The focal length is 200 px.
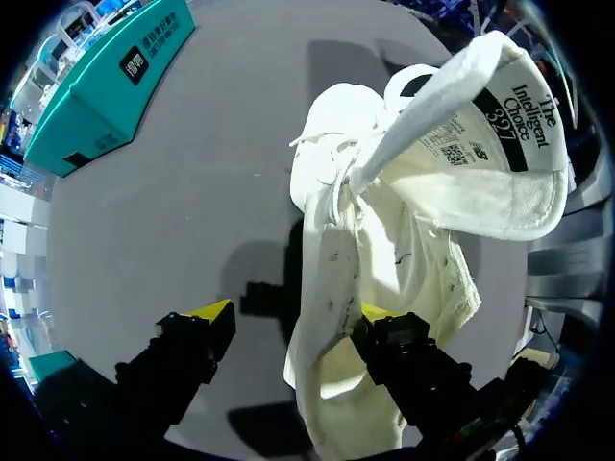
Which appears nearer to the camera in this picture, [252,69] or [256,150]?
[256,150]

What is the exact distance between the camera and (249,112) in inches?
7.73

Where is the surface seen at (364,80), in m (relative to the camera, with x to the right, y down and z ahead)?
(0.085, -0.199, 0.207)

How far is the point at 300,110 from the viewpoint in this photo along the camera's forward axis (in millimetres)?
197

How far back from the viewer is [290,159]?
0.615ft

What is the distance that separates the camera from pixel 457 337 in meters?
0.158

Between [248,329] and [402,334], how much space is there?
0.142 metres

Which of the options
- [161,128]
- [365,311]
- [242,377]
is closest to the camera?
[365,311]

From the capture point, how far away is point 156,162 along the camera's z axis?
188 mm

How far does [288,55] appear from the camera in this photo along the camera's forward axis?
0.215 meters

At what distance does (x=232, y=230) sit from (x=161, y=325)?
123 millimetres

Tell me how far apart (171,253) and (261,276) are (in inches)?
3.82

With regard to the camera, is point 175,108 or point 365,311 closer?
point 365,311

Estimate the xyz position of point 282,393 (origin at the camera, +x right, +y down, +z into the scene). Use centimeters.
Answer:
(-1.9, 16.2, 15.3)

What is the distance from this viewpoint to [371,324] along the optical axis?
7.6 centimetres

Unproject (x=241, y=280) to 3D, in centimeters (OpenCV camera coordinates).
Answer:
(-5.2, 4.5, 17.0)

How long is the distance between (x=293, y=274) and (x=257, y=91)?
213 millimetres

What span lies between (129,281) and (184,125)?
0.199 m

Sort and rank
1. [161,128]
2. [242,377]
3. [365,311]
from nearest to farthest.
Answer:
[365,311] < [242,377] < [161,128]

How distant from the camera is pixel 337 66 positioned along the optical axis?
211 mm

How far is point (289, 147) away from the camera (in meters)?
0.189

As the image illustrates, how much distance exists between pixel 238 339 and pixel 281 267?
0.080 meters

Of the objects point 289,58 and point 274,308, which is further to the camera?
point 289,58
